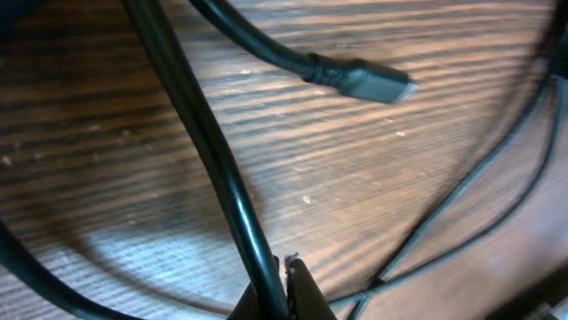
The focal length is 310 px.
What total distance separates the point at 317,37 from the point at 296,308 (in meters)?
0.065

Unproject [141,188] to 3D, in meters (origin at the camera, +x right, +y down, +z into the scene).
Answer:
(-0.036, 0.007, 0.078)

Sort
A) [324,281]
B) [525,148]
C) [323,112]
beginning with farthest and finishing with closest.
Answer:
[525,148], [324,281], [323,112]

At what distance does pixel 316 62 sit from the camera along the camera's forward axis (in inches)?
3.18

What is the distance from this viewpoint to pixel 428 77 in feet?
0.347

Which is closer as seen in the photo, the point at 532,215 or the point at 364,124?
the point at 364,124

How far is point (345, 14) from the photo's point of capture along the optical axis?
0.264ft

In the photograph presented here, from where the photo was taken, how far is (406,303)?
196mm

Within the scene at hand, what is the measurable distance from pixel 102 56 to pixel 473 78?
0.124m

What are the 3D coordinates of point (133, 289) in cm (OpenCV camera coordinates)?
(-4.5, 3.9, 9.1)

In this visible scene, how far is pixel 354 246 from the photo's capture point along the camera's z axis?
13.6 centimetres

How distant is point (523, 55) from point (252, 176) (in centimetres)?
12.4

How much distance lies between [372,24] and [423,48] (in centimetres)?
2.4

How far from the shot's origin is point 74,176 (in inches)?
2.72

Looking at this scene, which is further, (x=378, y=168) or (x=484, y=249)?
(x=484, y=249)

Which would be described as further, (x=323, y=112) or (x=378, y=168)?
(x=378, y=168)

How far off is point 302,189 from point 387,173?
39 millimetres

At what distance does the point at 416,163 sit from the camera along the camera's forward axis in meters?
0.127

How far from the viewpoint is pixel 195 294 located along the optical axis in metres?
0.105

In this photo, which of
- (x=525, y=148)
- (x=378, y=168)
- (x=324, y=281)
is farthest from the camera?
(x=525, y=148)

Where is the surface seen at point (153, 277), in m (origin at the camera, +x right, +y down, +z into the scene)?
(-0.040, 0.036, 0.093)

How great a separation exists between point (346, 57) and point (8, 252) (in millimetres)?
95

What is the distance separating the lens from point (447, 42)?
0.335 feet
